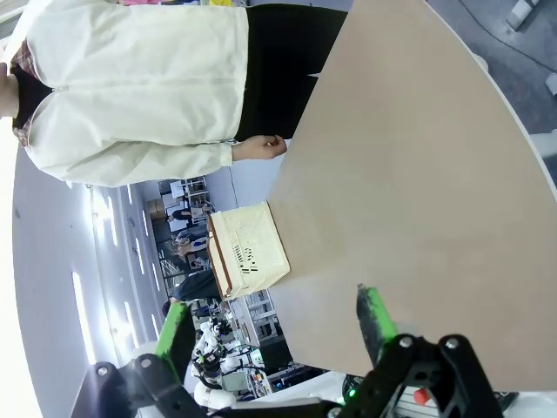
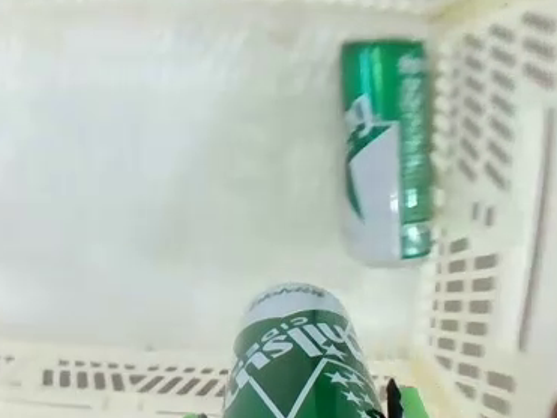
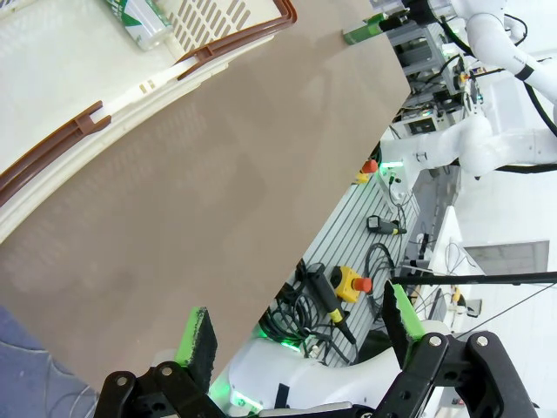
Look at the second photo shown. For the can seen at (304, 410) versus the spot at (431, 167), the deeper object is the spot at (431, 167).
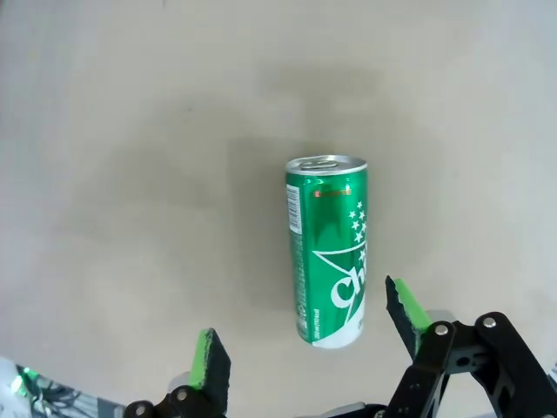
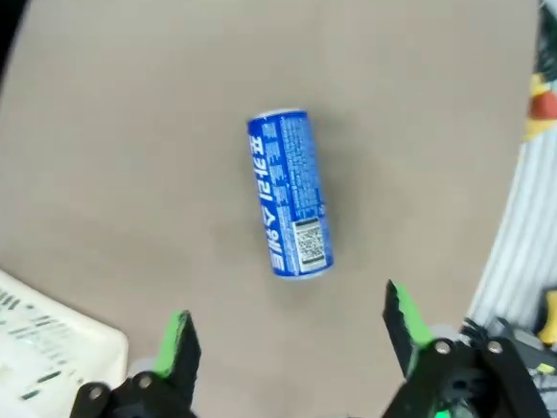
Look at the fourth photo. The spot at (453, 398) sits 1 foot from the camera.
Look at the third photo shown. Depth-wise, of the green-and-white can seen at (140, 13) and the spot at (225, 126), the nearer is the green-and-white can seen at (140, 13).
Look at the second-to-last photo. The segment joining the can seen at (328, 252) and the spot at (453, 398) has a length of 1 foot.
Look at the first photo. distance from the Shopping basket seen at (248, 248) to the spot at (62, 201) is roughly 11 feet
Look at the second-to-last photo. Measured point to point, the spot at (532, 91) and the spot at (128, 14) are 1 foot apart.
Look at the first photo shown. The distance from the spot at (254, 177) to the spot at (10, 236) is 10 feet.
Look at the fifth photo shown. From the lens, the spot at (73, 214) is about 1 foot away.
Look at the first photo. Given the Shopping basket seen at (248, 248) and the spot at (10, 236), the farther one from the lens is the spot at (10, 236).
